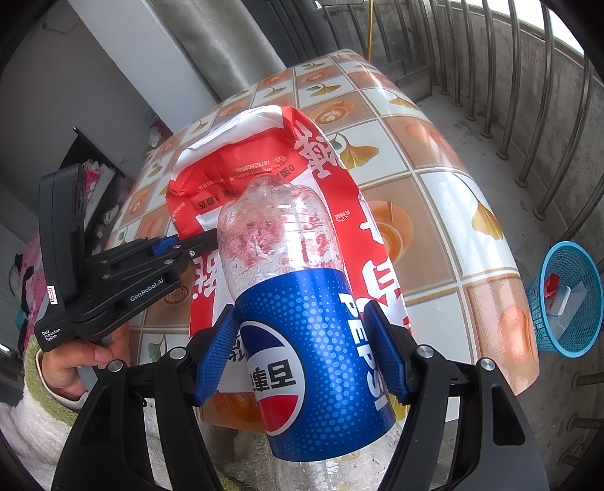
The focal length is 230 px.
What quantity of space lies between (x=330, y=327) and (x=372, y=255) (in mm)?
65

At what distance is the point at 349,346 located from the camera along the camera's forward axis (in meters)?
0.09

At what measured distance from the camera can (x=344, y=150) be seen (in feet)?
0.70

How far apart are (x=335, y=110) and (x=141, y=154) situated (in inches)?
85.21

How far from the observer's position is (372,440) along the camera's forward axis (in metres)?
0.06

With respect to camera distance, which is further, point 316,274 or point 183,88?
point 183,88

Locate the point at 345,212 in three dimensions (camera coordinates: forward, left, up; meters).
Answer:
(0.157, -0.030, 0.025)

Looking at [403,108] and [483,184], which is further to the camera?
[483,184]

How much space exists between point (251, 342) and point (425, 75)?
1.45 metres

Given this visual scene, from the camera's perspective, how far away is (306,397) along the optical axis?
0.247 ft

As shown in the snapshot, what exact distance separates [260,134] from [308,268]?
0.11m

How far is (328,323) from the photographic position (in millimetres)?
91

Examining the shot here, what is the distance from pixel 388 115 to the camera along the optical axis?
0.726 feet

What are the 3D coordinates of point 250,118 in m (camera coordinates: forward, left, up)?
(0.149, 0.037, 0.097)

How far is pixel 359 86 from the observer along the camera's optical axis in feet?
0.95

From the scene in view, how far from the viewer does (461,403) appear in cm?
5.7
